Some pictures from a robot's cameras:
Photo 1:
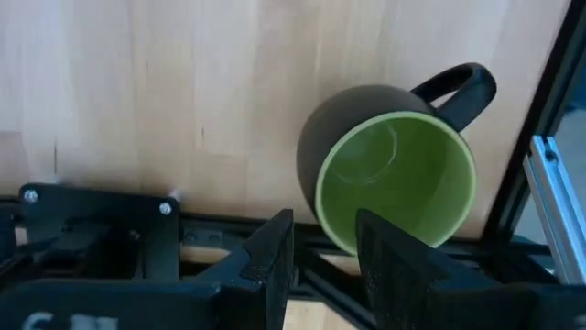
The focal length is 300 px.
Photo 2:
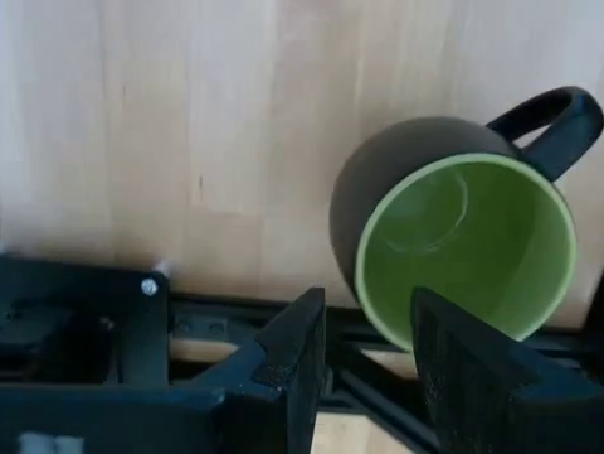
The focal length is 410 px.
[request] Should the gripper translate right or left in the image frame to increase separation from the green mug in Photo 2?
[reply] Left
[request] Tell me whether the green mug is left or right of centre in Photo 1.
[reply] Right
